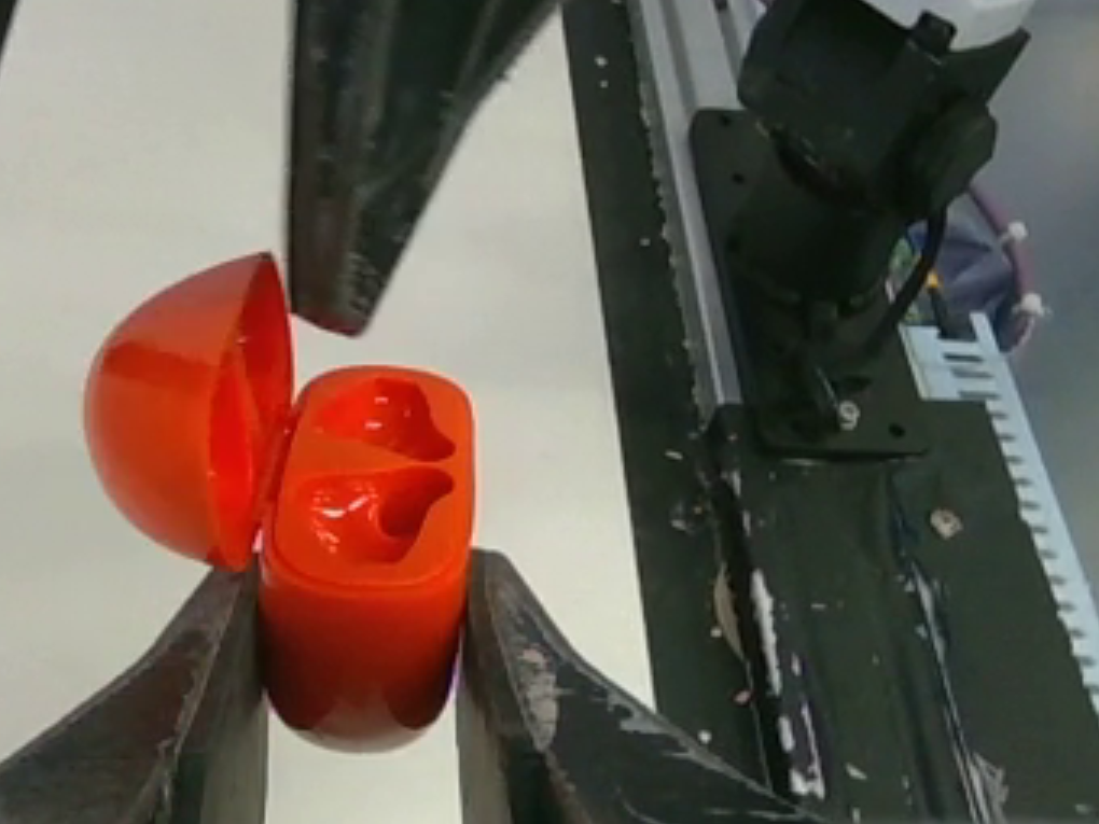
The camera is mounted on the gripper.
### If the camera panned right, would the red charging case seen at (x=350, y=473)'s distance from the centre of the view grow? Return JSON.
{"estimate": "yes"}

### If this picture were projected onto a translucent screen, which side would the case lid be on for someone watching from behind it: right or left? Return JSON.
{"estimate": "right"}

